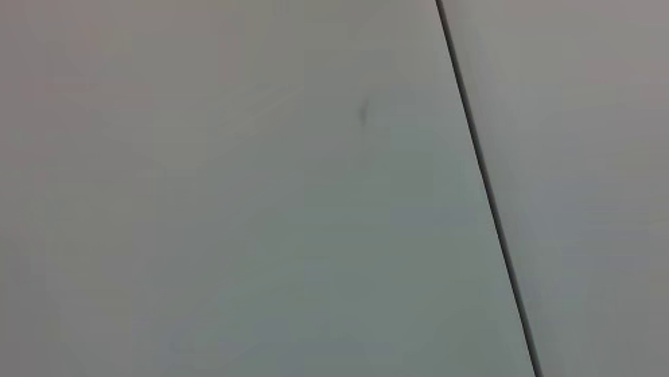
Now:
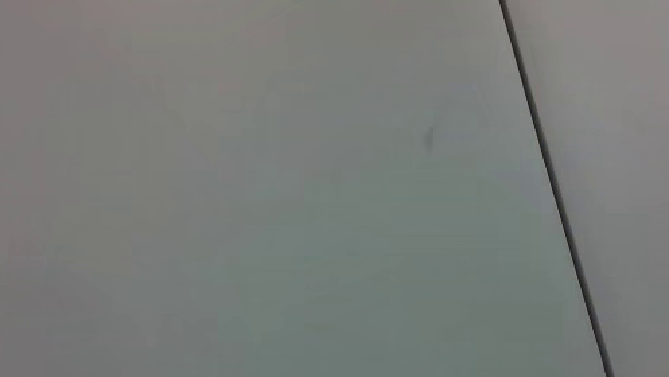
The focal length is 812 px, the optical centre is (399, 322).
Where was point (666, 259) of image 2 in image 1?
[581, 225]
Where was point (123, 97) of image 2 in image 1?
[58, 60]
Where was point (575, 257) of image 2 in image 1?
[497, 223]
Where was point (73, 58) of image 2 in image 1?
[8, 20]
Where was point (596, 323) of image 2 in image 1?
[516, 285]
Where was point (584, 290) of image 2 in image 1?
[506, 254]
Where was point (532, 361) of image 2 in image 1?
[456, 320]
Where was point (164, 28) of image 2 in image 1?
out of view
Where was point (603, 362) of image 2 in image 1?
[522, 321]
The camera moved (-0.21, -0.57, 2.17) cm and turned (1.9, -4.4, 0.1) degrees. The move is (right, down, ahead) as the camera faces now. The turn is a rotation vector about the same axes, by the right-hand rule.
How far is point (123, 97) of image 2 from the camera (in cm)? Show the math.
Match in image 1: (58, 60)
Lens distortion: small
With the camera's turn undone = (58, 60) rotated by (-1.9, 4.4, -0.1) degrees = (132, 97)
Disparity in x = 132 - 123 = 9 px, too small to triangulate
Depth: about 38.6 cm
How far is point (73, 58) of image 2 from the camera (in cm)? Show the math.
Match in image 1: (8, 20)
Lens distortion: small
With the camera's turn undone = (8, 20) rotated by (-1.9, 4.4, -0.1) degrees = (86, 60)
Disparity in x = 86 - 73 = 13 px
Pixels from centre = 86 - 399 = -313 px
Depth = (focal length * move right - pixels from centre * move ahead) / disparity = (812 * (-0.21) - (-313) * 2.17) / 13 = (-170.52 - (-679.21)) / 13 = 508.69 / 13 = 39.1 cm
